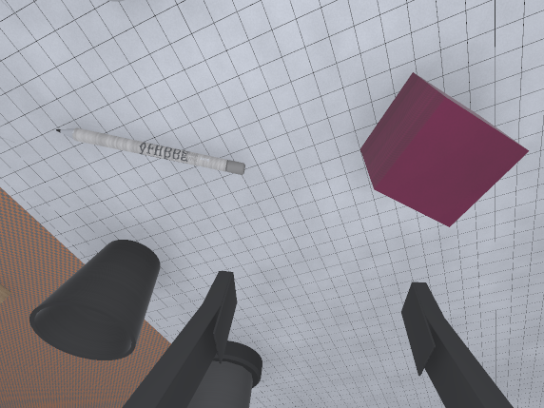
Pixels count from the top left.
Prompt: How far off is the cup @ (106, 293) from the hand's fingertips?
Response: roughly 15.9 centimeters

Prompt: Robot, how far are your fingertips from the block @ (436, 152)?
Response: roughly 9.0 centimeters

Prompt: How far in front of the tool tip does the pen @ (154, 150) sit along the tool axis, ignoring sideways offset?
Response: roughly 9.1 centimeters

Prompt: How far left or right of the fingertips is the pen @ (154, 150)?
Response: left 11.1 centimeters

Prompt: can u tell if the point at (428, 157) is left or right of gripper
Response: right

